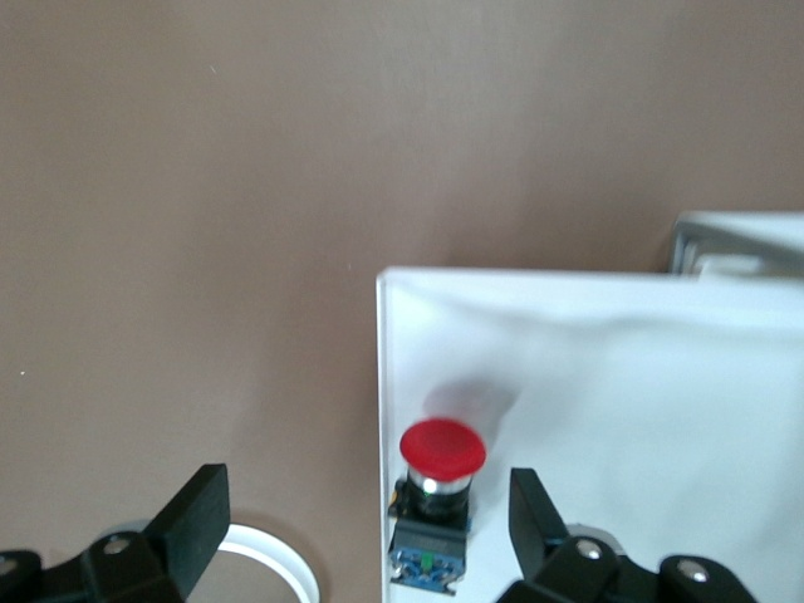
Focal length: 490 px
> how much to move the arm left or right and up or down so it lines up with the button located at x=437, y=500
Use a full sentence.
To face the button located at x=437, y=500 head-on, the hand should translate 0.025 metres to the right and 0.029 metres down.
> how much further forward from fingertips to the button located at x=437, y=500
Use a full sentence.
Along the gripper's pointing direction, the button located at x=437, y=500 lies ahead of the fingertips by 0.039 metres.
